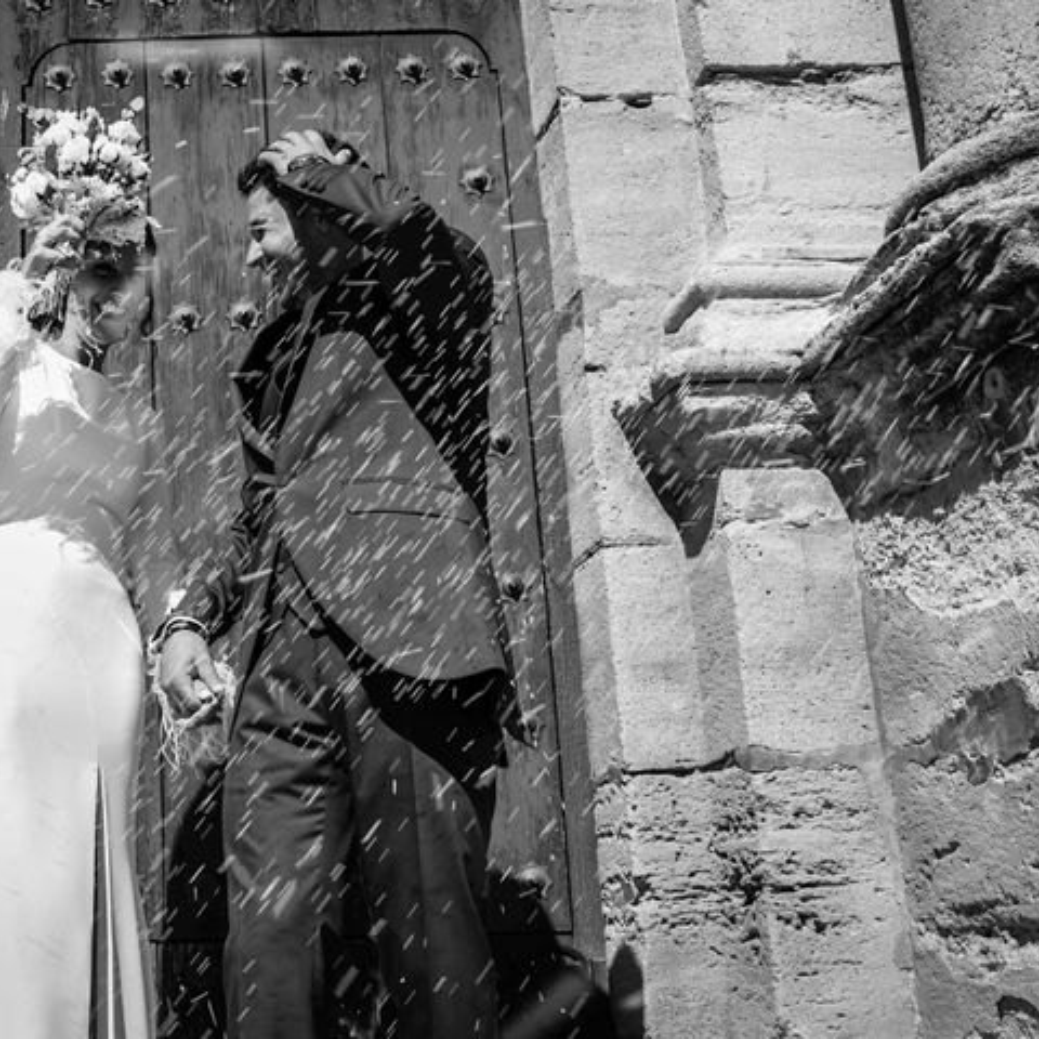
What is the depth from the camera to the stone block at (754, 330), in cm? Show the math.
Edges: (695, 326), (823, 328)
Actual span across the view ≈ 26.0 cm
Apparent span = sqrt((823 - 695)^2 + (328 - 326)^2) = 128 px
Focal length ≈ 1690 px
Depth = focal length * actual span / apparent span = 1690 * 26.0 / 128 = 343.3 cm
